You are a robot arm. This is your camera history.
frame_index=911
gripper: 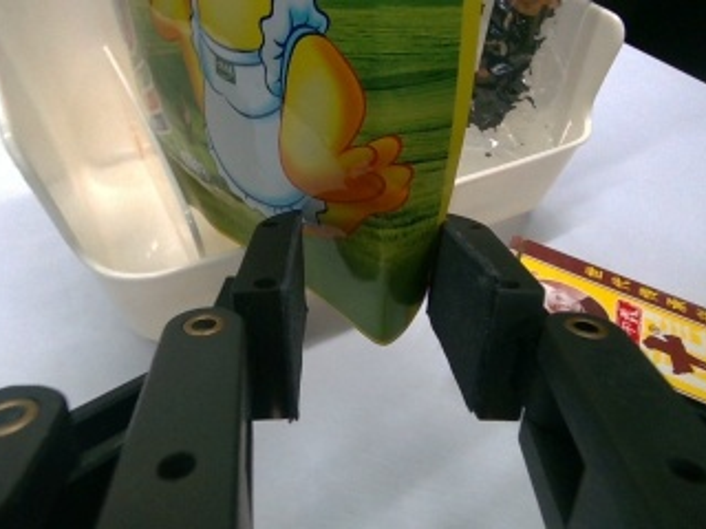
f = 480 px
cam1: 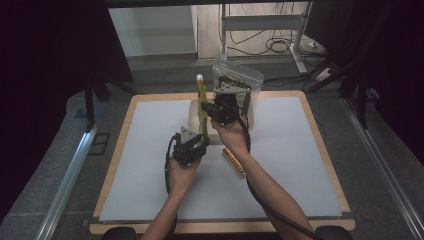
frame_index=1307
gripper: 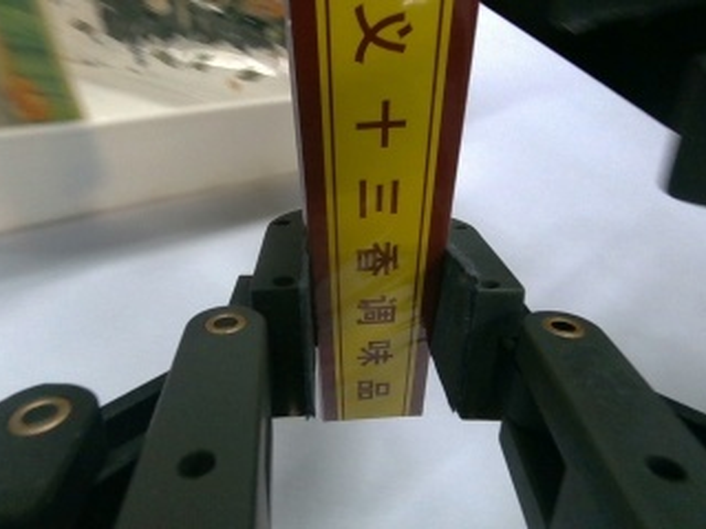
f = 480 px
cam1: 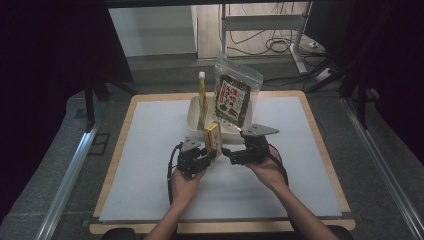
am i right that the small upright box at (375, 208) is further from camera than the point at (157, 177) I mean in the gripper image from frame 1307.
no

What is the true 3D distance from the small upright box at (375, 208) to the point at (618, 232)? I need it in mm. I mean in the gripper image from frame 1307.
246 mm

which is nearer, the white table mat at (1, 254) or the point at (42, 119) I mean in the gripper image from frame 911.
the point at (42, 119)

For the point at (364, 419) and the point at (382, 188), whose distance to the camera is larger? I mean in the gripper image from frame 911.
the point at (364, 419)

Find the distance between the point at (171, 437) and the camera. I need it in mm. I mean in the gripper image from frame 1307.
53 mm

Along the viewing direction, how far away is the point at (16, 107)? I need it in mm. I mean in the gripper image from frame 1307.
143 mm

